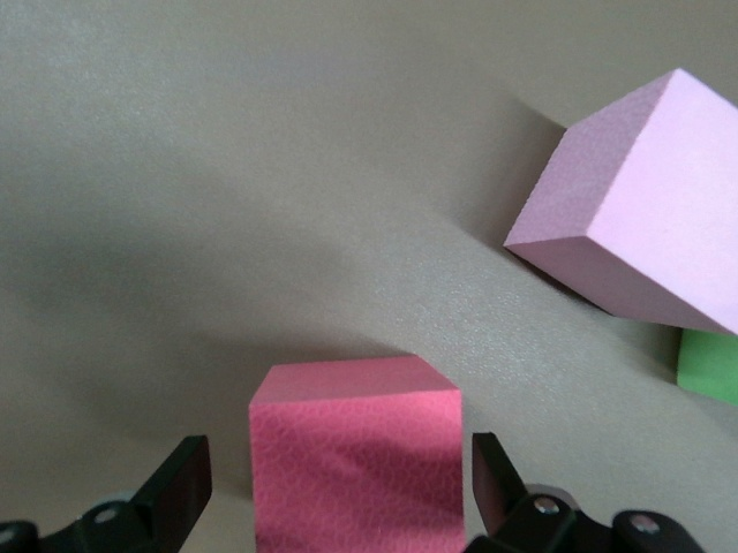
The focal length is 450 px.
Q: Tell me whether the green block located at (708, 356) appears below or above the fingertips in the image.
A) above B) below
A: A)
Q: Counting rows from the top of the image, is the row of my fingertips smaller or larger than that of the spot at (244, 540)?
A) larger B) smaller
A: B)
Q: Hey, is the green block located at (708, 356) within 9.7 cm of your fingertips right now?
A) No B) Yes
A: A)
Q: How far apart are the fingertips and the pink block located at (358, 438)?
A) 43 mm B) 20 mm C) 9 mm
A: A)
